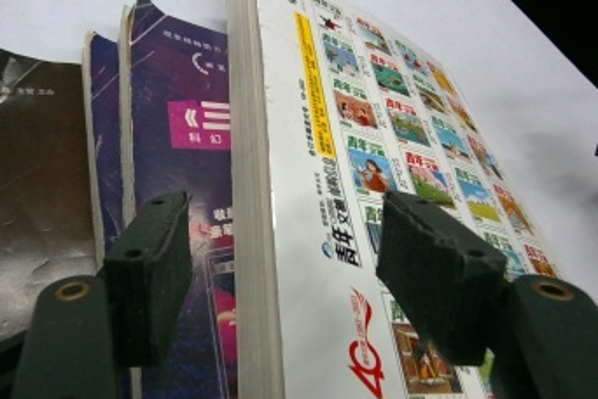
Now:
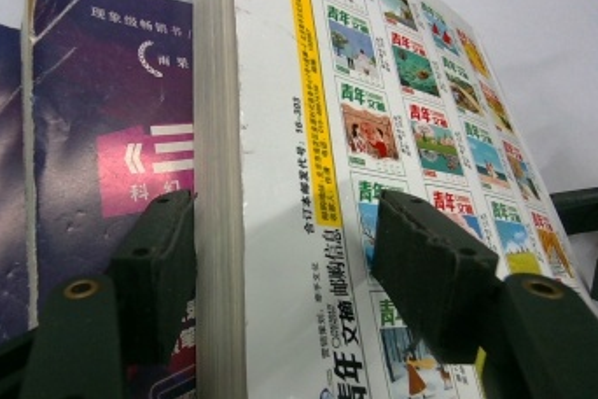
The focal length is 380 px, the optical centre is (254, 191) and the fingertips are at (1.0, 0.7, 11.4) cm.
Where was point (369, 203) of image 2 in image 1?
[355, 150]
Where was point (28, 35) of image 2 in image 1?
[127, 41]
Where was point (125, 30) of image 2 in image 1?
[183, 45]
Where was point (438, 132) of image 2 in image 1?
[408, 117]
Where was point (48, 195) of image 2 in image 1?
[139, 129]
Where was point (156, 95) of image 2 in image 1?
[204, 84]
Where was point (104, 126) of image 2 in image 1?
[172, 96]
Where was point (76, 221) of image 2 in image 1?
[156, 148]
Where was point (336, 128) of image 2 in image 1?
[330, 102]
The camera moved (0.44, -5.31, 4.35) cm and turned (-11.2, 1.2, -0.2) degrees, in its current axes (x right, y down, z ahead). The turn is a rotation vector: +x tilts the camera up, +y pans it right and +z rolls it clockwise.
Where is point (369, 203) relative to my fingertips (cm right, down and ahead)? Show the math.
Match in image 1: (355, 150)
Lens distortion: small
Without the rotation = (355, 150) rotated by (11.2, -1.2, 0.2) degrees = (351, 73)
Parallax in y = 73 - 203 = -130 px
Pixels from centre = 73 - 191 = -118 px
Depth = (focal length * move down - pixels from centre * move ahead) / parallax = (380 * (-5.31) - (-118) * 4.35) / (-130) = (-2017.8 - (-513.3)) / (-130) = -1504.5 / (-130) = 11.6 cm
Right of the camera = (x - centre x) * depth / focal length = (369 - 254) * 11.6 / 380 = 3.5 cm
Down from the camera = (y - centre y) * depth / focal length = (203 - 191) * 11.6 / 380 = 0.4 cm
From the fingertips = (right, down, depth) - fingertips = (3.5, 0.4, 11.6) - (1.0, 0.7, 11.4) = (2.5, -0.3, 0.2) cm
Between the fingers? maybe
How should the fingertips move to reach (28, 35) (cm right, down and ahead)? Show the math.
Match in image 1: (127, 41)
Lens distortion: small
Without the rotation = (127, 41) rotated by (11.2, -1.2, 0.2) degrees = (105, -56)
Parallax in y = -56 - 35 = -91 px
Pixels from centre = -56 - 191 = -247 px
Depth = (focal length * move down - pixels from centre * move ahead) / parallax = (380 * (-5.31) - (-247) * 4.35) / (-91) = (-2017.8 - (-1074.45)) / (-91) = -943.35 / (-91) = 10.4 cm
Right of the camera = (x - centre x) * depth / focal length = (28 - 254) * 10.4 / 380 = -6.2 cm
Down from the camera = (y - centre y) * depth / focal length = (35 - 191) * 10.4 / 380 = -4.3 cm
From the fingertips = (right, down, depth) - fingertips = (-6.2, -4.3, 10.4) - (1.0, 0.7, 11.4) = (-7.2, -5.0, -1.0) cm
Between the fingers? no
